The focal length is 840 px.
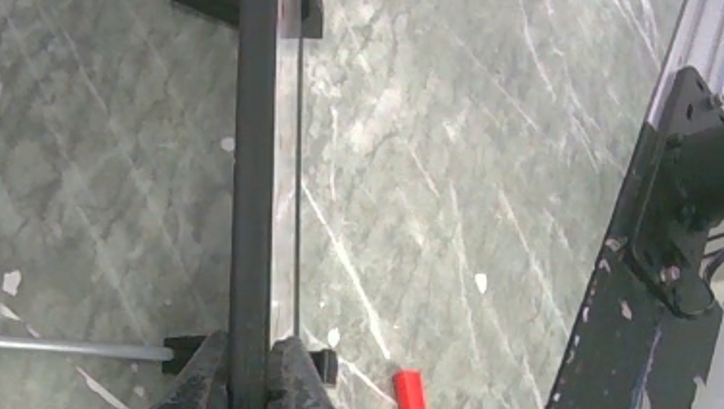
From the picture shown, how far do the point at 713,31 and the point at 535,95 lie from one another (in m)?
0.271

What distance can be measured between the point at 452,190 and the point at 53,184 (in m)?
0.216

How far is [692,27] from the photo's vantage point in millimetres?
681

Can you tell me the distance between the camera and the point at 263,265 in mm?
116

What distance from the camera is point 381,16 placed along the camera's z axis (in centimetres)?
43.7

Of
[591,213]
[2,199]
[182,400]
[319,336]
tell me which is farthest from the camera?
[591,213]

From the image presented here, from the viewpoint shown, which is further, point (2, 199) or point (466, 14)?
point (466, 14)

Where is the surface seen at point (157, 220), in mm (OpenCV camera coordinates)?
(-80, 7, 318)

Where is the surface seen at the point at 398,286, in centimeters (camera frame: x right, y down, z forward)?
(1.6, 3.9, 39.6)

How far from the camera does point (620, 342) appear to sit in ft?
1.652

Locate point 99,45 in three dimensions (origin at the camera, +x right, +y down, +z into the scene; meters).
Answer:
(-0.103, -0.062, 0.320)

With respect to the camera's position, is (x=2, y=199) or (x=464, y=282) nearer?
(x=2, y=199)

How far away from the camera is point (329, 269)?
0.370 metres

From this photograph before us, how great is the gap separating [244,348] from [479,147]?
362mm

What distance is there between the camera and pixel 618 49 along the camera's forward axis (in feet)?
1.960

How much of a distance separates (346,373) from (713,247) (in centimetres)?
35.6

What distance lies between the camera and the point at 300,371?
0.119m

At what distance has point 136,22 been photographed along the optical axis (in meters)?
0.334

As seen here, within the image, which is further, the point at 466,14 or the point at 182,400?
the point at 466,14

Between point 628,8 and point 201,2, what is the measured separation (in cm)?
37.4

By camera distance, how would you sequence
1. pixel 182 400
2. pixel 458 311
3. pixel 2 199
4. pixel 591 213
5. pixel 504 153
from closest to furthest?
pixel 182 400
pixel 2 199
pixel 458 311
pixel 504 153
pixel 591 213

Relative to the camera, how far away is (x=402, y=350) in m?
0.387

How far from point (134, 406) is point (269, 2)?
0.682 ft
